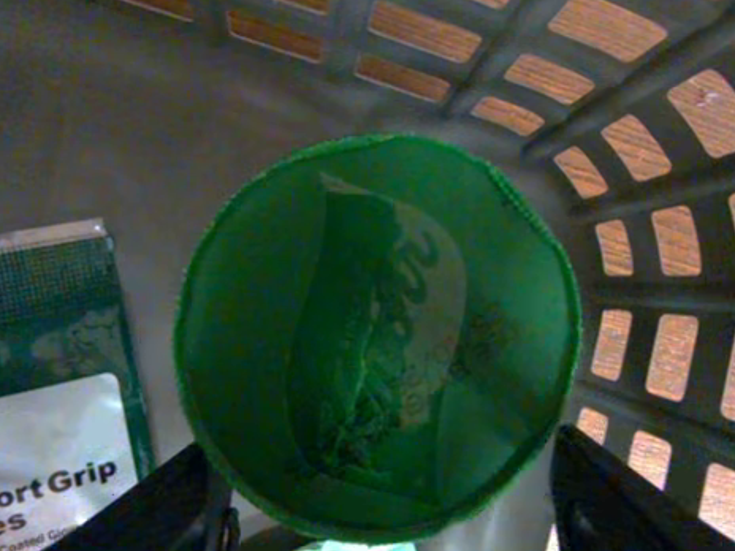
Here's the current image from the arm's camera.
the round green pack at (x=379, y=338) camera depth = 3.3 inches
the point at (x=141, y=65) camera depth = 6.2 inches
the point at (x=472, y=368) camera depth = 3.3 inches
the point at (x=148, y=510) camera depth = 2.6 inches
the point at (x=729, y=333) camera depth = 4.3 inches
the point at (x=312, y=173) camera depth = 3.3 inches
